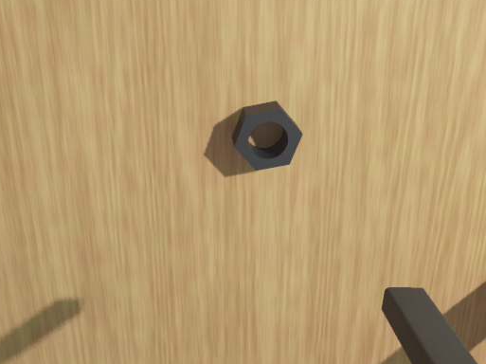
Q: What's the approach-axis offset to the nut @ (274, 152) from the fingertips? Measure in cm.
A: 10.2 cm
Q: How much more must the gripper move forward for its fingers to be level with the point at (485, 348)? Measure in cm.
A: 10.8 cm
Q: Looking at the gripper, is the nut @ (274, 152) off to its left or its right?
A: Right
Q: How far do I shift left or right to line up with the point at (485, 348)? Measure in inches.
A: Right by 6.3 in
